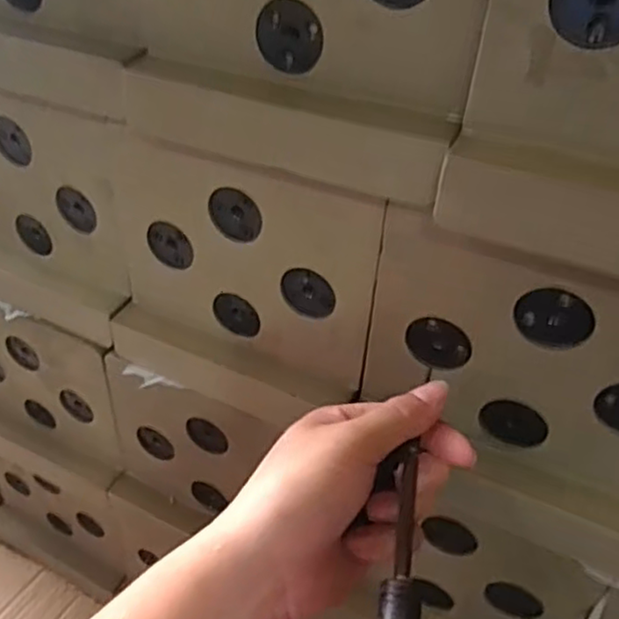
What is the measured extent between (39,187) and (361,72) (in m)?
0.261

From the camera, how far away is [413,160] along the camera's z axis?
0.336 meters

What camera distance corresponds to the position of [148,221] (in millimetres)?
436

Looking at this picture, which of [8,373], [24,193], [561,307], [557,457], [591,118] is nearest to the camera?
[591,118]

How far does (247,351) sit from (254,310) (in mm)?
33

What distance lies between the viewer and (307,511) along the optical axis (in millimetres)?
303

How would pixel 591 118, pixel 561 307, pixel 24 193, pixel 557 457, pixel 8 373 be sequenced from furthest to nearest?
pixel 8 373, pixel 24 193, pixel 557 457, pixel 561 307, pixel 591 118

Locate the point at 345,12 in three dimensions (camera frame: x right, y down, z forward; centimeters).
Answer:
(1.5, -13.7, 32.1)

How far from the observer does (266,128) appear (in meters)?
0.364

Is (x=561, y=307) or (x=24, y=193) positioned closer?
(x=561, y=307)

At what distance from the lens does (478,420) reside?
1.323ft

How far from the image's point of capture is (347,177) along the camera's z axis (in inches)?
14.04

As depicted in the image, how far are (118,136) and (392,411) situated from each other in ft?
0.759

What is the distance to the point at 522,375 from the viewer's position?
0.374 metres

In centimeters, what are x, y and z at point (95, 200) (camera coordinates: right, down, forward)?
(-14.6, -7.4, 45.1)

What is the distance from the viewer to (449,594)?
499mm

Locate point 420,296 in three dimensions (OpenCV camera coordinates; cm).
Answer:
(5.8, -0.7, 37.5)

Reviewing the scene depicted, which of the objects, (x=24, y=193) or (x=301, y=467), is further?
(x=24, y=193)

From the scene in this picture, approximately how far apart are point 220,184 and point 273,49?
8.3cm

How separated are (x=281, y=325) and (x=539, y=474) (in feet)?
0.569

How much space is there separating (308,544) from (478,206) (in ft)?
0.550

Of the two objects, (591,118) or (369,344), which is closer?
(591,118)

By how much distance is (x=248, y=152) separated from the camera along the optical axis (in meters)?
0.373
